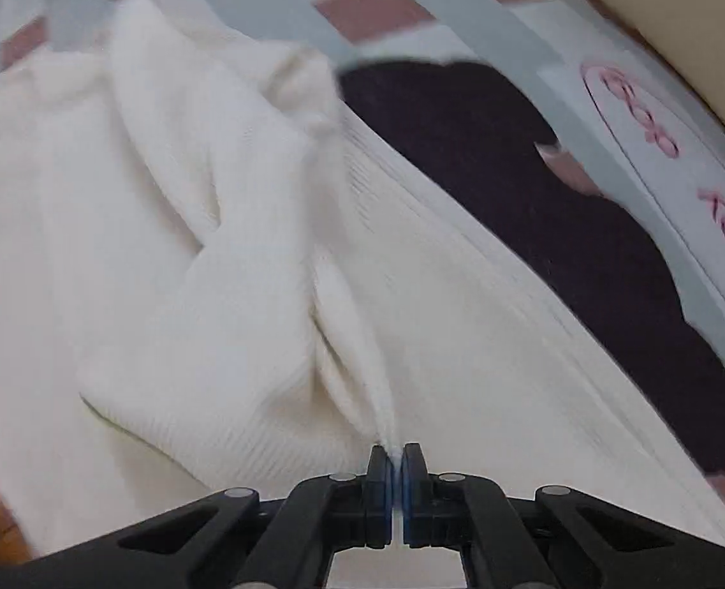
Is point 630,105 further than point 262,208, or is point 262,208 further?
point 630,105

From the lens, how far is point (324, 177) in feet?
0.79

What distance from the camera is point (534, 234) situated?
25.5 cm

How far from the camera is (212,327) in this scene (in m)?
0.18

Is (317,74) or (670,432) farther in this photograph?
(317,74)

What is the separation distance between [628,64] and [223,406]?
37.9 centimetres

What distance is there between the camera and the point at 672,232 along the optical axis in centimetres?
25.8

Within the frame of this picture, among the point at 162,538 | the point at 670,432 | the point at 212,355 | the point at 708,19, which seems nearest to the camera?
the point at 162,538

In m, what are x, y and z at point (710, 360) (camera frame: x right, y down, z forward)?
(0.209, 0.033, 0.229)

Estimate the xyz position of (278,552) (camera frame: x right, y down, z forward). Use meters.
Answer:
(-0.013, 0.039, 0.064)

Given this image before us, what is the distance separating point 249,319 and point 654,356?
0.21 m

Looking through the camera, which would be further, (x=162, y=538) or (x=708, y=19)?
(x=708, y=19)

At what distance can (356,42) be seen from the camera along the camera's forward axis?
12.22 inches

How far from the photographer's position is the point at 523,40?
314mm

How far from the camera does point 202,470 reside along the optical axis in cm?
16.0

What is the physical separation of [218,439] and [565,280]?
0.637 ft

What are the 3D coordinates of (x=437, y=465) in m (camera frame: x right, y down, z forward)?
(0.034, 0.078, 0.207)

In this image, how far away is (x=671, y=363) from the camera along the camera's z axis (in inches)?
9.02

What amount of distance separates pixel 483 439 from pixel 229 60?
0.815 feet

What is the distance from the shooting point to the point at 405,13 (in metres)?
0.32

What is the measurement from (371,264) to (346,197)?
0.04 metres

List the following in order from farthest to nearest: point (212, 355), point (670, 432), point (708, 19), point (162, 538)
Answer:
point (708, 19), point (670, 432), point (212, 355), point (162, 538)

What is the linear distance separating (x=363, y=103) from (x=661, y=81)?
9.72 inches
